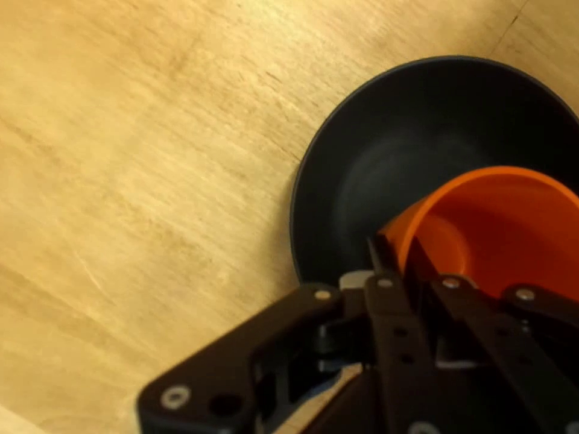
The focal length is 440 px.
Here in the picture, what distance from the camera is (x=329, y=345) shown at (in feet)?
0.39

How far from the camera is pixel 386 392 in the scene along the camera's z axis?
7.7 cm

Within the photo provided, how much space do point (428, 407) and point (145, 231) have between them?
24.4 cm

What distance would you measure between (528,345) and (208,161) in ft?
0.75

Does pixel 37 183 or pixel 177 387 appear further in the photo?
pixel 37 183

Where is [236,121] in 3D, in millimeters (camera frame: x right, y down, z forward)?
(-33, -61, 283)

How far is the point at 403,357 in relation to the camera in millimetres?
88

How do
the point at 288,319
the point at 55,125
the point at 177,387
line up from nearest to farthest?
1. the point at 177,387
2. the point at 288,319
3. the point at 55,125

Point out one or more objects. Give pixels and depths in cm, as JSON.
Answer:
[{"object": "cup", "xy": [523, 235], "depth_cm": 19.3}, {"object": "bowl", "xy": [372, 132], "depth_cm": 26.3}]

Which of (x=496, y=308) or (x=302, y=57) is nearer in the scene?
(x=496, y=308)

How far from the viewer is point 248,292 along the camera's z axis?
29.0cm

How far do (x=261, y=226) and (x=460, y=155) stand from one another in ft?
0.45

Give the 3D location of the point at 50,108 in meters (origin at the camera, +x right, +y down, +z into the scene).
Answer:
(-0.146, -0.067, 0.280)

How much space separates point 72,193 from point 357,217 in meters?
0.18

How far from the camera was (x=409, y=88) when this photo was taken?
0.24 meters

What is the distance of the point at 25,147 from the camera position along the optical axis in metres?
0.28

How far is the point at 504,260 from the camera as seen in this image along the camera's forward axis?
0.697 ft

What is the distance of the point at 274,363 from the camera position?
9.9cm
